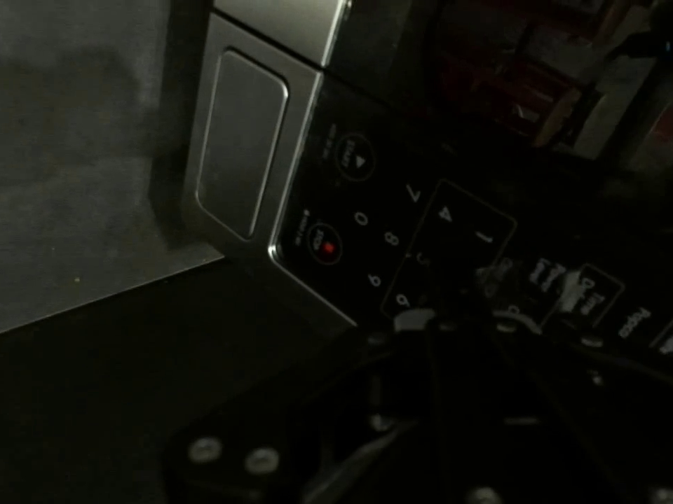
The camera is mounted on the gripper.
- Depth to the spot at (127, 92), please. Give it in centimeters. Number only.
= 22.6
- does the START button near (355, 157) exceed 50 centimeters in distance from the camera
(yes/no)
= No
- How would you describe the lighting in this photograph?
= The scene is very dimly lit, with much of it in deep shadow.
- Pick the farther one: the spot at (59, 400) or the spot at (294, 24).
= spot at (59, 400)
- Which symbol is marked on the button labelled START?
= A small triangle
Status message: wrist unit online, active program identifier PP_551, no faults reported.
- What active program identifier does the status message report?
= The active program identifier is PP_551.
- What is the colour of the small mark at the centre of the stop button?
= The small mark is red.
- How far does the spot at (249, 65) lie from the point of view of this shot (centimeters)? Number only.
= 20.0
